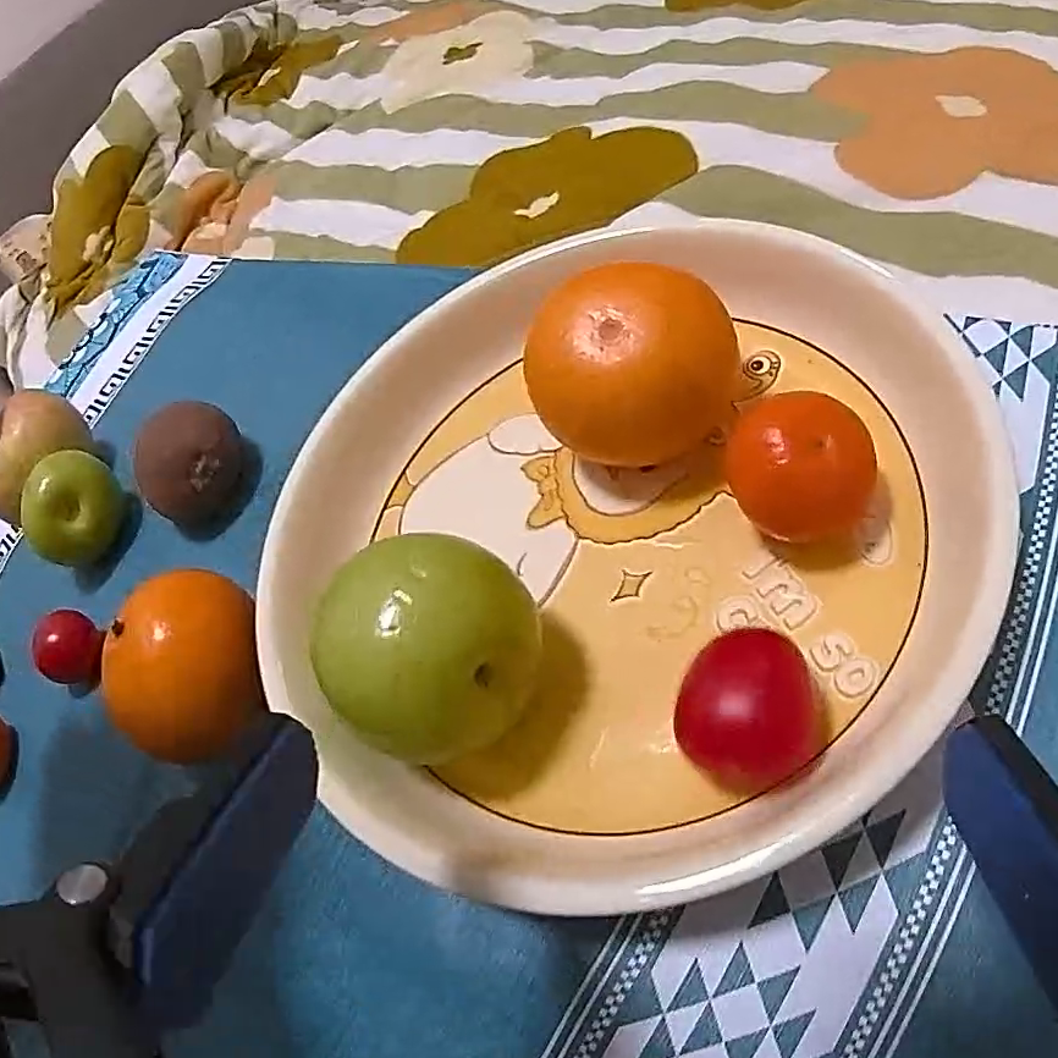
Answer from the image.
[request] To reach the green apple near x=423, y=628 starting at the red tomato-like fruit near x=748, y=700, which would be the wrong way to move in the image, right or left?
[A] right
[B] left
[reply] A
[request] Tap the red tomato-like fruit near x=748, y=700 on its right side, camera view. Does the red tomato-like fruit near x=748, y=700 end up farther or closer, relative to the green apple?
[A] closer
[B] farther
[reply] A
